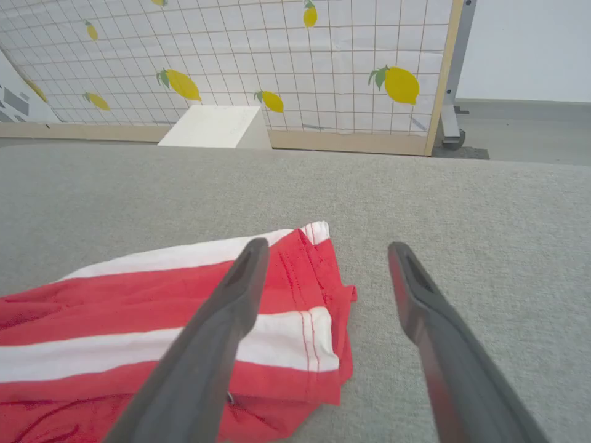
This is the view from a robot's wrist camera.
The range from the camera to the spot at (x=402, y=135) is 777 mm.
The depth offset of the spot at (x=467, y=99) relative to the spot at (x=446, y=209) is 582 mm.
The distance from the camera to the spot at (x=305, y=93) is 767 mm.
By my estimate, the spot at (x=330, y=49) is 667 mm from the camera.
The camera sees the spot at (x=372, y=202) at a depth of 257 mm.
